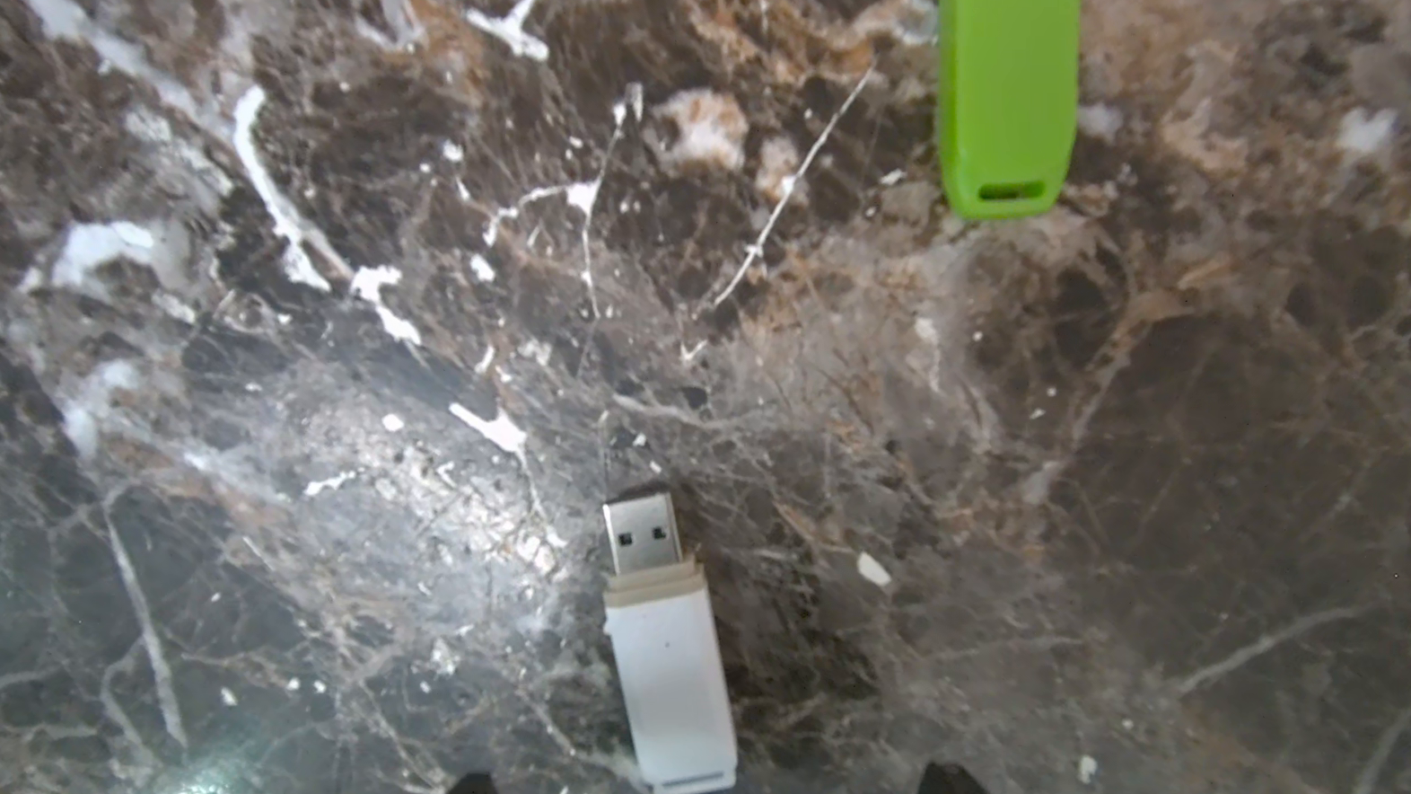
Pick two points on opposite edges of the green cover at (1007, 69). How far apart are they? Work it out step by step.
Physical span ~ 2.0 cm
Edge pixels: (941, 69), (1077, 70)
Span in pixels = sqrt((1077 - 941)**2 + (70 - 69)**2) = 136 px
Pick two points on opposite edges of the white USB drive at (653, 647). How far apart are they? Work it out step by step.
Physical span ~ 1.8 cm
Edge pixels: (615, 655), (715, 636)
Span in pixels = sqrt((715 - 615)**2 + (655 - 636)**2) = 102 px
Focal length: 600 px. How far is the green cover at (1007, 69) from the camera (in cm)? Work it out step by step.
Distance = focal length * physical span / span in pixels = 600 * 2.0 / 136 = 8.8 cm
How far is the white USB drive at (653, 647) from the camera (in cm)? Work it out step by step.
Distance = focal length * physical span / span in pixels = 600 * 1.8 / 102 = 10.6 cm
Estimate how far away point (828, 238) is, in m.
0.103
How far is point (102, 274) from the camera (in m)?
0.106
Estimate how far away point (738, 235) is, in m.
0.103
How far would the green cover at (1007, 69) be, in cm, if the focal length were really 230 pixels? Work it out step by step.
Distance = focal length * physical span / span in pixels = 230 * 2.0 / 136 = 3.4 cm
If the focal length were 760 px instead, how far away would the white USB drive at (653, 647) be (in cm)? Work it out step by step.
Distance = focal length * physical span / span in pixels = 760 * 1.8 / 102 = 13.4 cm
